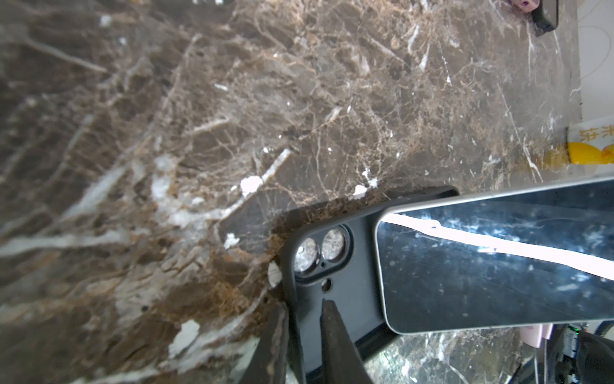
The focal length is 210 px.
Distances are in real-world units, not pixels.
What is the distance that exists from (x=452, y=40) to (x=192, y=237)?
0.763 ft

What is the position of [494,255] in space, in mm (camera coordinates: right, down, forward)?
(96, 30, 109)

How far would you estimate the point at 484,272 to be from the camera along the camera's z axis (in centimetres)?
11.0

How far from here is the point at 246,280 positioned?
0.298 feet

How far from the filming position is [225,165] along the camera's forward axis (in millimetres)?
87

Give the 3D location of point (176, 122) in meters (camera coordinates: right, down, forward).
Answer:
(-0.047, -0.024, 0.079)

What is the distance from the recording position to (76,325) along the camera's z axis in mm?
65

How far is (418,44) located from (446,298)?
0.515ft

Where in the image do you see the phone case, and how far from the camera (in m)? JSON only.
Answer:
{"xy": [335, 275], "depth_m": 0.110}

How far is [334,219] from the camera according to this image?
10.6 cm

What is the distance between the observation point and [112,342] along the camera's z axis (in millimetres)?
69

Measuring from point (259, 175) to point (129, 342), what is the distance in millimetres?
70

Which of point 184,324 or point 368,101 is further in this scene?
point 368,101

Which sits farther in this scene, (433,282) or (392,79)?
(392,79)

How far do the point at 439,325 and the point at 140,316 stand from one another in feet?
0.459

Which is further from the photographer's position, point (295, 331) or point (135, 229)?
point (295, 331)

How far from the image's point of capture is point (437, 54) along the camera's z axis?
0.542 feet

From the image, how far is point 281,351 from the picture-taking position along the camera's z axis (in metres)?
0.068
